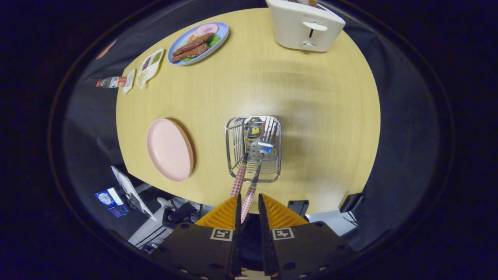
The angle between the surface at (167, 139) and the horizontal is 4 degrees.
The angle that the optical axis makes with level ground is 73 degrees.
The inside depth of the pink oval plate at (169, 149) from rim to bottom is 22 mm.
